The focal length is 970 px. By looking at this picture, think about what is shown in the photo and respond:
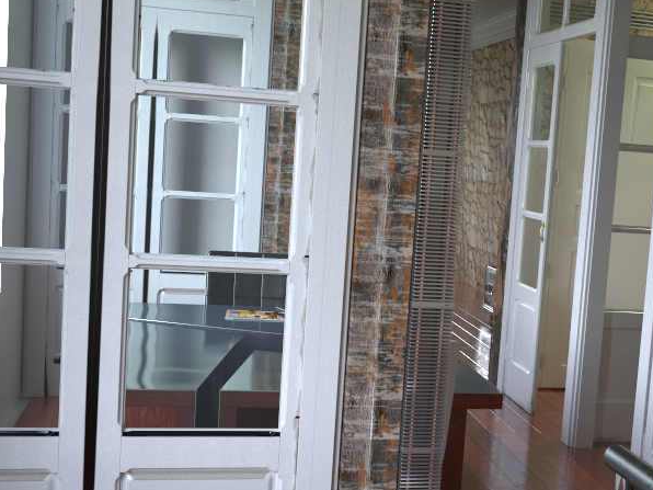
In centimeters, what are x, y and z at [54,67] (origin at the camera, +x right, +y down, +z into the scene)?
(-65, -43, 242)

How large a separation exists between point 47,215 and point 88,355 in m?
0.36

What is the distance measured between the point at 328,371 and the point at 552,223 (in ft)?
12.9

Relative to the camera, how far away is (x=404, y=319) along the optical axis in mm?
2560

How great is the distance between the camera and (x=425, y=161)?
98.3 inches

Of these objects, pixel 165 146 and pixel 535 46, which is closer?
pixel 165 146

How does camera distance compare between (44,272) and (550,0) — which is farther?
(550,0)

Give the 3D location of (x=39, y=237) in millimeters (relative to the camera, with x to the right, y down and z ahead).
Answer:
(-697, -19, 2454)

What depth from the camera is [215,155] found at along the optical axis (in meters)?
2.49

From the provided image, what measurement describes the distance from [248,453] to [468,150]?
941 centimetres

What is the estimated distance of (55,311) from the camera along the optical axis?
2476 mm

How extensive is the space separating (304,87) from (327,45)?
12 centimetres

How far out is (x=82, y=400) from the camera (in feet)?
8.18

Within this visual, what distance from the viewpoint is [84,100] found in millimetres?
2419

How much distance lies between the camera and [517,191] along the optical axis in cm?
603

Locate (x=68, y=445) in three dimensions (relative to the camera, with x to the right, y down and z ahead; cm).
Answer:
(-64, 50, 250)

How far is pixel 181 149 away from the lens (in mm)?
2477

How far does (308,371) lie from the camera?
255 cm

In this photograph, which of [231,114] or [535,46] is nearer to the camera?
[231,114]

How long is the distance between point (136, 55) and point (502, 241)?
4278 millimetres

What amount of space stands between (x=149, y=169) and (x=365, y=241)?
571mm
